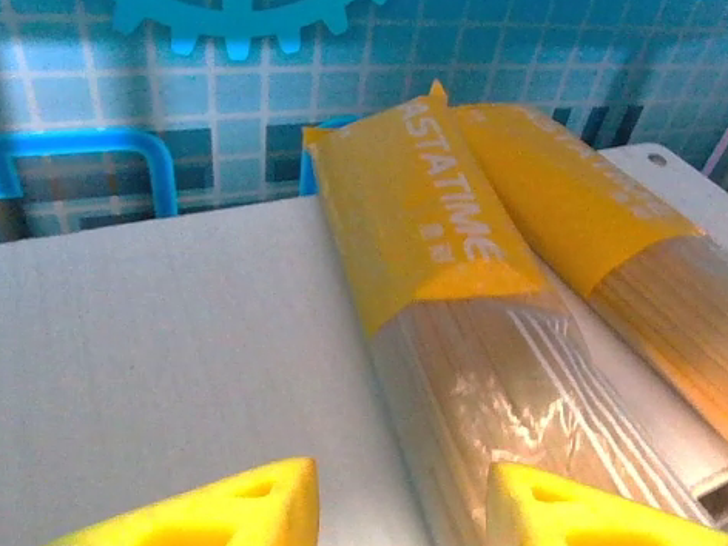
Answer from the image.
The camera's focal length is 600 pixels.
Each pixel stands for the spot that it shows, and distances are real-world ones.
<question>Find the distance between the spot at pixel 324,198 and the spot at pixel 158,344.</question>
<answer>Approximately 111 millimetres</answer>
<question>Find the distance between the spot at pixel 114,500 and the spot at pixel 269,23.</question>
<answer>Approximately 327 millimetres</answer>
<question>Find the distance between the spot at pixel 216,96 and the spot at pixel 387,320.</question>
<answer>Approximately 275 millimetres</answer>
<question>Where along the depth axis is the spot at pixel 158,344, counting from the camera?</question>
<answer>Approximately 225 millimetres</answer>
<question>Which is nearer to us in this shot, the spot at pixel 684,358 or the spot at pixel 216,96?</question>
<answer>The spot at pixel 684,358</answer>
